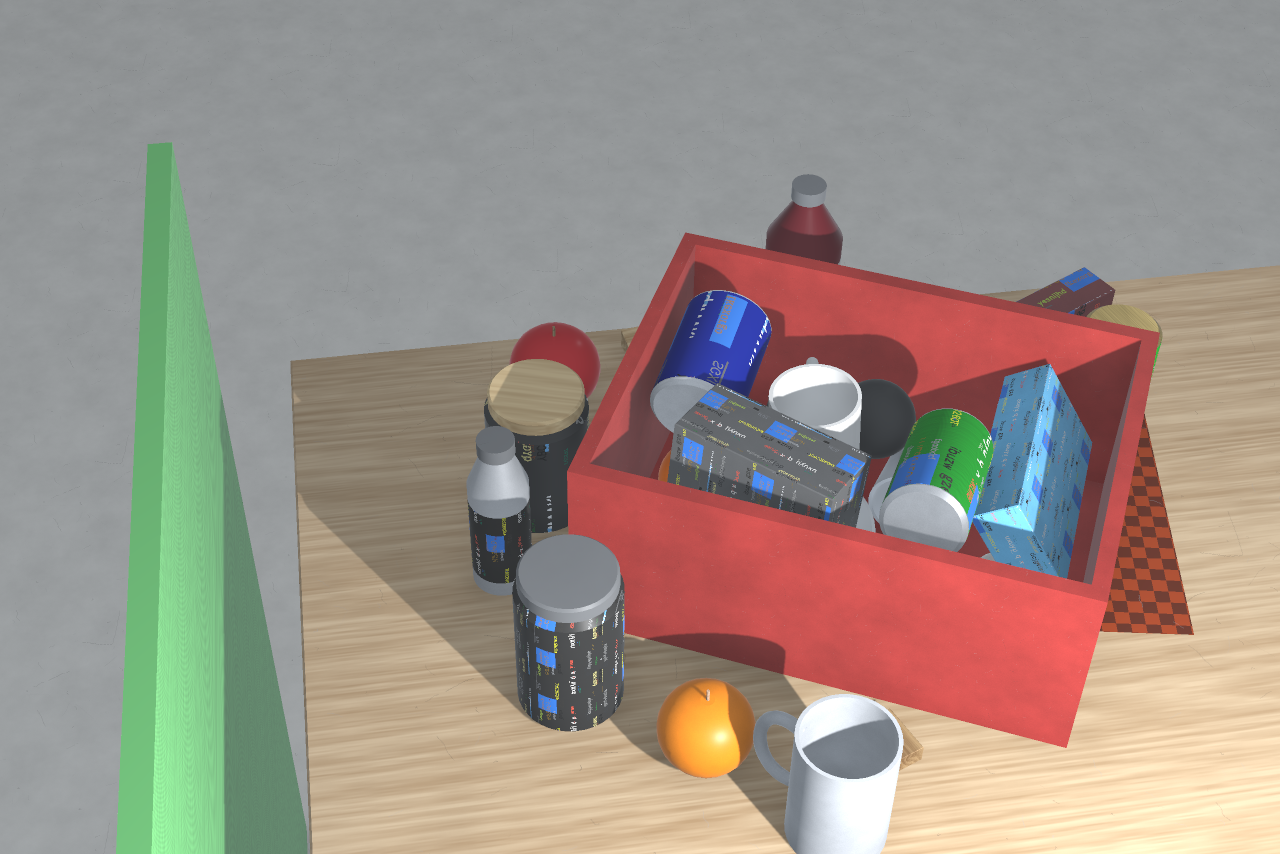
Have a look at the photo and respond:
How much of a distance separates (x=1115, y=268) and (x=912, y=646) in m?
1.77

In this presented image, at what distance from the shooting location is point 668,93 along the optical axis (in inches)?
133.22

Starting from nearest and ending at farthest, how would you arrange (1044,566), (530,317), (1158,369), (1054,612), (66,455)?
(1054,612) → (1044,566) → (1158,369) → (66,455) → (530,317)

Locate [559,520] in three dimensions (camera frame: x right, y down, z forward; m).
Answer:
(-0.067, 0.078, 1.578)

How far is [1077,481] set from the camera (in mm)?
1536

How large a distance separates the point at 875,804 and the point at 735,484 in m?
0.27

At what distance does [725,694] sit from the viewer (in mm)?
1389

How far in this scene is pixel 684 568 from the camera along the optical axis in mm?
1438

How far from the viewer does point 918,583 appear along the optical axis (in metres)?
1.37

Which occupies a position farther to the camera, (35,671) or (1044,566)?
(35,671)

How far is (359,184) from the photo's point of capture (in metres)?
3.18

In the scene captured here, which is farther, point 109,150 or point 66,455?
point 109,150

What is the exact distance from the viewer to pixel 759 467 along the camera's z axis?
55.41 inches

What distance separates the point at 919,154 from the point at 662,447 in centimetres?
173.8

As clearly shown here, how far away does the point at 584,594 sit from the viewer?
1.36 meters

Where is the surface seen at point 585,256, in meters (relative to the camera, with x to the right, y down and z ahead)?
(-0.088, -0.275, 3.052)

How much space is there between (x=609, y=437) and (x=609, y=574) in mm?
131
